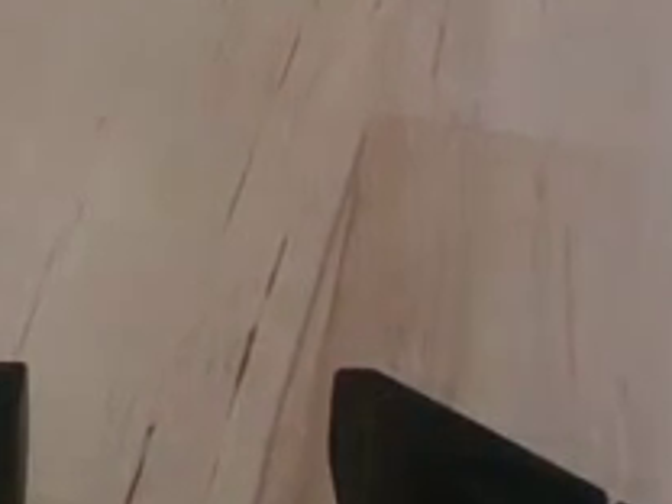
1. whether the counter at (127, 37) is farther from the viewer than pixel (85, 302)
yep
2. Camera distance of pixel (269, 347)? (Unit: inches) A rough figure will do.
The depth is 6 inches.
3. What's the z-distance of pixel (589, 321) from the camera? (Unit: inches) A rough figure will do.
Looks like 6 inches.
4. Assess if pixel (321, 395) is at a larger distance from the camera than pixel (363, 402).
yep
5. At what distance from the camera does pixel (159, 285) appear? (Unit: inches) A rough figure will do.
It's about 6 inches away.
6. Pixel (95, 463) — depth? (Unit: inches) A rough figure will do.
Somewhere near 6 inches.
